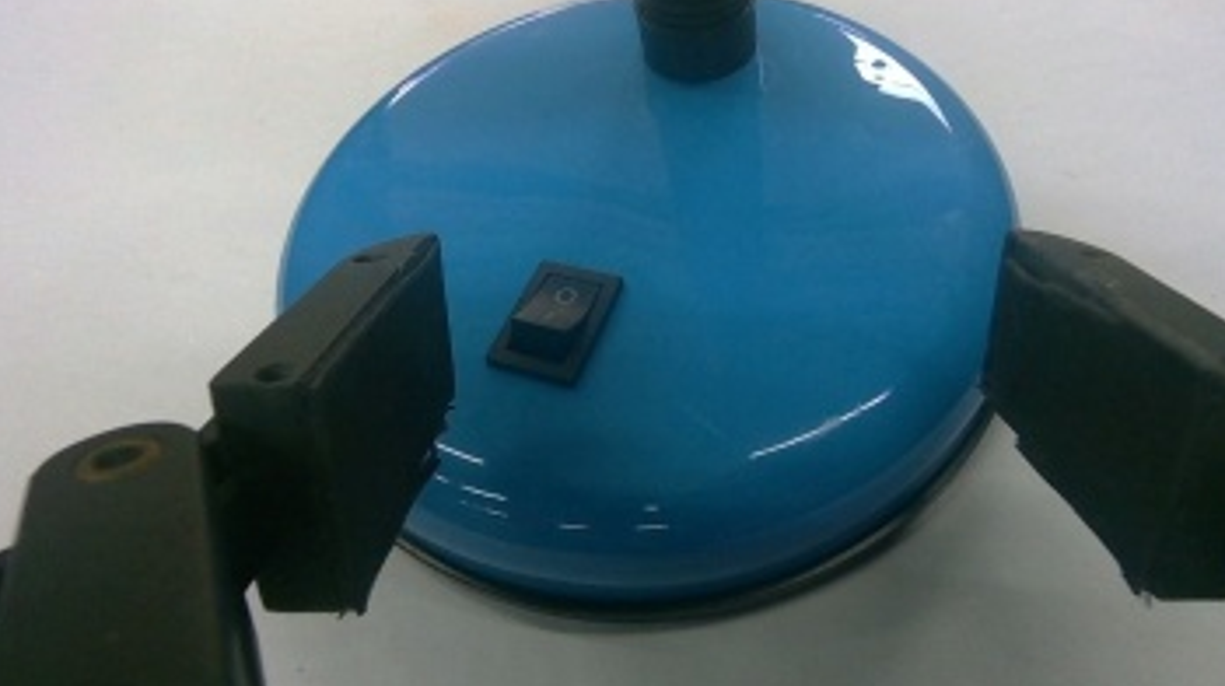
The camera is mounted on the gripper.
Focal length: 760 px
Hey, how wide's the black rocker switch seen at 544,344, in metres? Reply in plain English.

My estimate is 0.014m.

